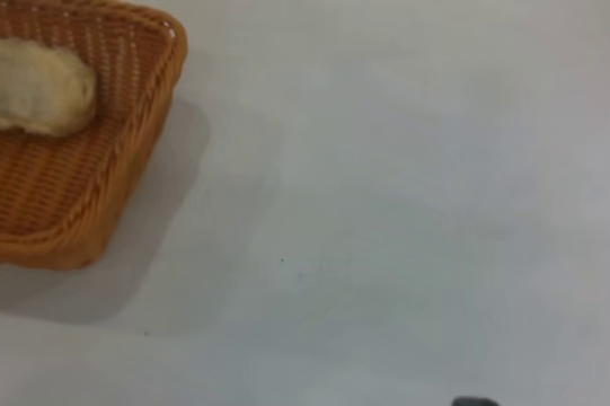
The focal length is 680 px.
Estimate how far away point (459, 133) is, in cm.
52.4
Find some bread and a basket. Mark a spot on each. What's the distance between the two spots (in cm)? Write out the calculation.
Bread: at (11, 85), depth ≈ 48.3 cm
Basket: at (37, 192), depth ≈ 48.9 cm
Offset in the image plane ≈ 7.6 cm
Depth offset = 48.9 − 48.3 = 0.6 cm
Distance = √(offset in the image plane² + depth offset²) = √(7.6² + 0.6²) = 7.6 cm
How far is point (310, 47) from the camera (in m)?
0.566
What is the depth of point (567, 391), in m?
0.429
